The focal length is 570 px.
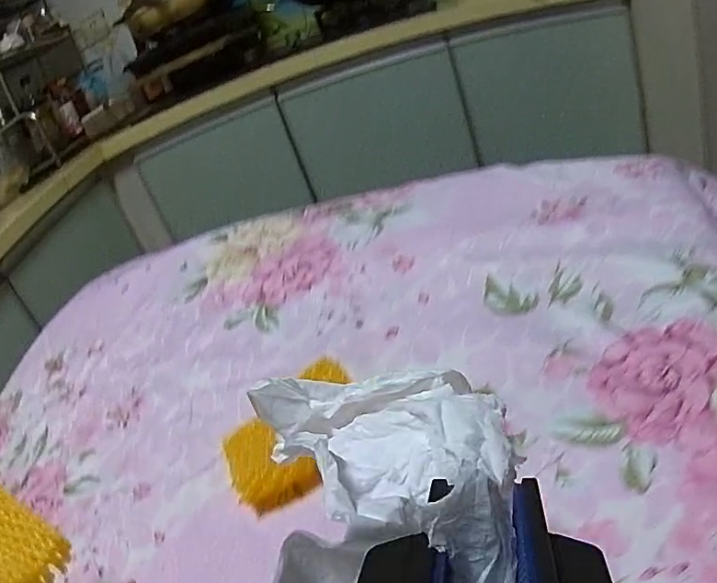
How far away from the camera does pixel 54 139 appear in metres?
1.304

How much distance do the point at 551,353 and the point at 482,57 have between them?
948 mm

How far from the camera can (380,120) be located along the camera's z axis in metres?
1.148

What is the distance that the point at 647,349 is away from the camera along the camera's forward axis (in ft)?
0.821

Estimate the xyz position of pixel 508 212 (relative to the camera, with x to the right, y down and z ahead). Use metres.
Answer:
(0.111, -0.060, 0.413)

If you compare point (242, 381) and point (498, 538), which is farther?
point (242, 381)

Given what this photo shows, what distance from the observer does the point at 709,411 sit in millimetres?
205

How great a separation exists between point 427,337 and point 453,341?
19 millimetres

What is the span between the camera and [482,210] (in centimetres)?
42.8

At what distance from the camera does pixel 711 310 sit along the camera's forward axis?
25.5 cm

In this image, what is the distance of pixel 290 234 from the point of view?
506mm

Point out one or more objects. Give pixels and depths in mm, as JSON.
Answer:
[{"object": "crumpled white paper wad", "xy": [416, 457], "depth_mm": 116}]

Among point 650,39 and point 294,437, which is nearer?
point 294,437

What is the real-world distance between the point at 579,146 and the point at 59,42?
5.038 ft

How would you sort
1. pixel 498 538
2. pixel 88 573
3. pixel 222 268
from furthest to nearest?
pixel 222 268
pixel 88 573
pixel 498 538

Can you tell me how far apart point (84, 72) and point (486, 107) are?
123.9 cm

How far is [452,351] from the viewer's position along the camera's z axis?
1.009 feet

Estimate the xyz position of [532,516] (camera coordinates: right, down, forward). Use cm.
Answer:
(3.0, 4.0, 9.1)
